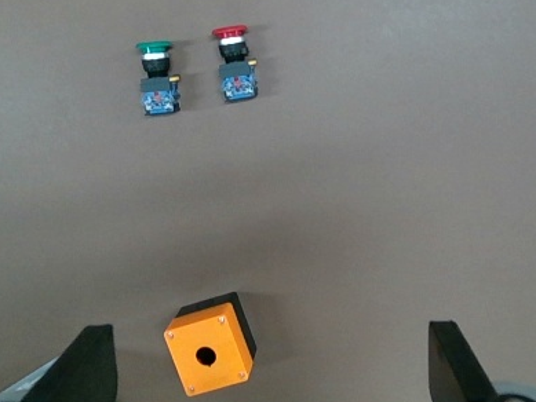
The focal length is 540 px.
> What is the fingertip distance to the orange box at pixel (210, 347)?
About 44.7 centimeters.
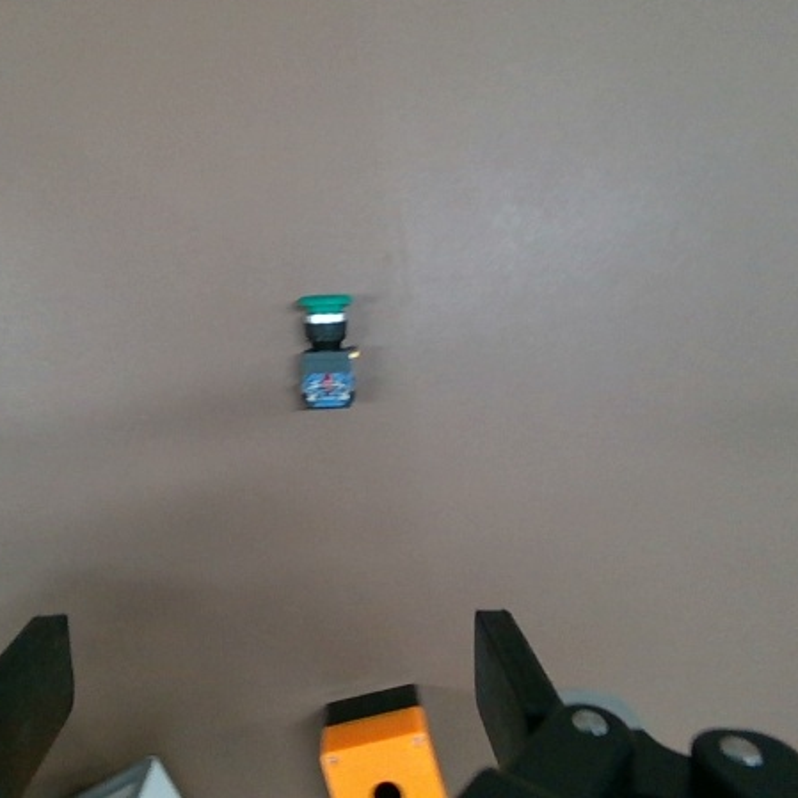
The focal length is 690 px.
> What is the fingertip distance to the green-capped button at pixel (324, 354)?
About 31.7 centimeters.
